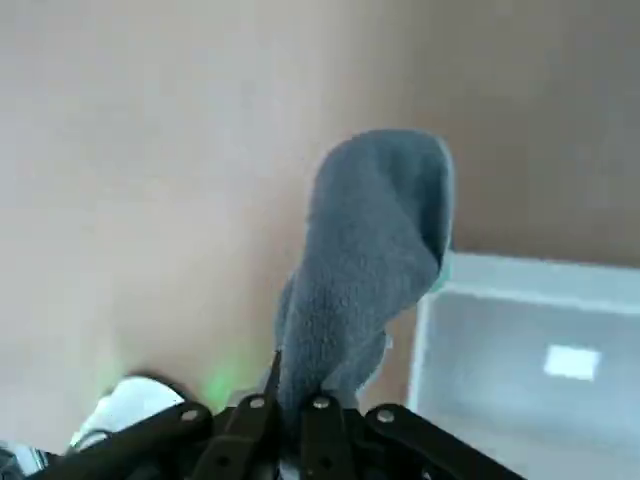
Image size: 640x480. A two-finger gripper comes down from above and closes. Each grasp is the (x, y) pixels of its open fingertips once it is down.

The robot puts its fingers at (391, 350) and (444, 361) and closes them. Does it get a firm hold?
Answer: Yes

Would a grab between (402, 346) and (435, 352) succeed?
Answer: Yes

